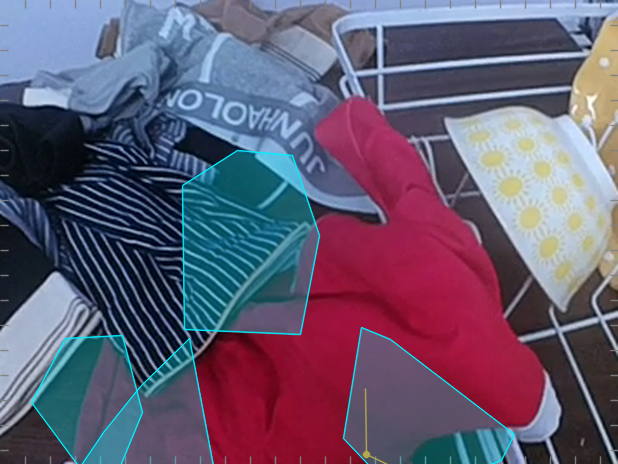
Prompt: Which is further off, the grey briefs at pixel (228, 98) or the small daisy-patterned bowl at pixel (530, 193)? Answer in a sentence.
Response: The grey briefs are deeper.

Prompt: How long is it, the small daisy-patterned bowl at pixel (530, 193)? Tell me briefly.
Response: Approximately 0.091 m.

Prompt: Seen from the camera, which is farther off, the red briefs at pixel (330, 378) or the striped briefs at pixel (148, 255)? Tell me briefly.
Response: The striped briefs.

